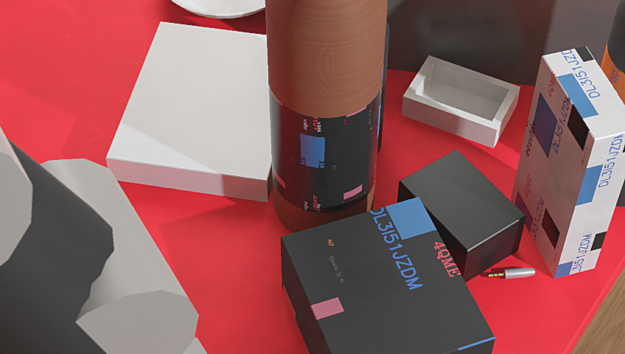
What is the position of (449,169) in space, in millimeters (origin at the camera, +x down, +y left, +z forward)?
(-6, -116, 939)

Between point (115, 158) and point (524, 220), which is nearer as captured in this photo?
point (524, 220)

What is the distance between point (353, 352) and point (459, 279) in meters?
0.103

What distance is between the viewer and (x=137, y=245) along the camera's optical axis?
0.525 meters

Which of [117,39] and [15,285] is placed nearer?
[15,285]

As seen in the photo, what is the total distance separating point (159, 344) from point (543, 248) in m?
0.477

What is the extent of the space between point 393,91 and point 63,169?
1.844 ft

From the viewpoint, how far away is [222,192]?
97.8 cm

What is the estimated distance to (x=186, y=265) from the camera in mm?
935

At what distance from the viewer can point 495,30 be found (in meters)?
1.025

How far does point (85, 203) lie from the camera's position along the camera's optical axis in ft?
1.692

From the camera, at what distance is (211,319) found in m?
0.901

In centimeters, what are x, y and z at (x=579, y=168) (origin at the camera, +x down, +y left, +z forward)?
(-0.6, -19.8, 82.9)

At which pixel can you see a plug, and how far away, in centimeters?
(514, 273), 92.1 centimeters

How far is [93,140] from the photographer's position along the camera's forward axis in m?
1.025

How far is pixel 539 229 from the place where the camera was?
934mm

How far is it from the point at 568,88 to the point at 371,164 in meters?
0.172

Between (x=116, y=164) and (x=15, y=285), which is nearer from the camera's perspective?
(x=15, y=285)
